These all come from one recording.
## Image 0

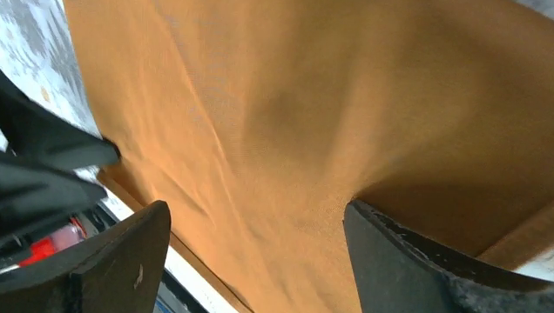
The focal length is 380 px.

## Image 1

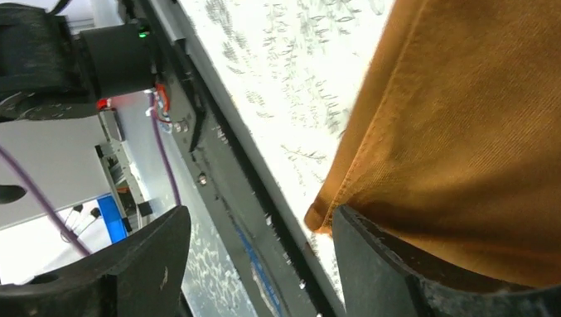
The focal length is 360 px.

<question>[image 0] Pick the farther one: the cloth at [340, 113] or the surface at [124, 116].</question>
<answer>That's the surface at [124, 116].</answer>
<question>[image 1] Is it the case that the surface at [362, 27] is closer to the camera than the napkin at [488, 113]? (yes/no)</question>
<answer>No</answer>
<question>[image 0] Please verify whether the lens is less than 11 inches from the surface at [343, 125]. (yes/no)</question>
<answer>Yes</answer>
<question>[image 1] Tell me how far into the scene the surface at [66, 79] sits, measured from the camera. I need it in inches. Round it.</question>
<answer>Roughly 11 inches.</answer>
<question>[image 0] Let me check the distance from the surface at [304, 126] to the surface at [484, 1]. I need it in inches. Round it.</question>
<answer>Estimated: 3 inches.</answer>
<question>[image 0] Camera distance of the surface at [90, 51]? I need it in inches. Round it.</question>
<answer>Estimated at 10 inches.</answer>
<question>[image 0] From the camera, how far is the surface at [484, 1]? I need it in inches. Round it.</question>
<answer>4 inches from the camera.</answer>
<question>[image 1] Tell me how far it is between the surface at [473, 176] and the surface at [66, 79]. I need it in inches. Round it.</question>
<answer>Close to 11 inches.</answer>
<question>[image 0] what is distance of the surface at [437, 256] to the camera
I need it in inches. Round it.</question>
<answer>It's about 3 inches away.</answer>
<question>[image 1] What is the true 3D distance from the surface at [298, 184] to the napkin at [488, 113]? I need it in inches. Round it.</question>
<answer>I get 5 inches.</answer>
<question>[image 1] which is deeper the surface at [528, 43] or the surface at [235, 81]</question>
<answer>My answer is the surface at [235, 81].</answer>
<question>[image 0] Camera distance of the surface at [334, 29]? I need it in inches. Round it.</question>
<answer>5 inches or so.</answer>
